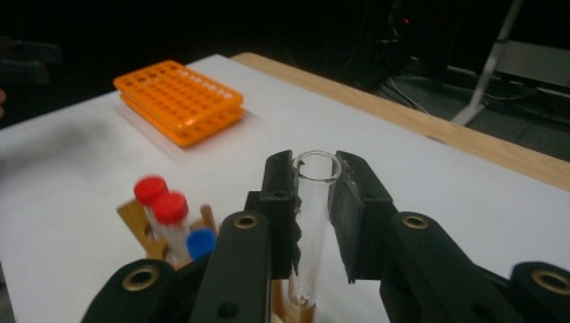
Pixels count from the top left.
The direct distance between the orange rack located at (191, 106) and the red cap located at (168, 205) works out to 29.7 cm.
The physical width of the red cap located at (168, 205) comes out to 2.1 cm.
The camera is separated from the orange rack by 44.6 cm.
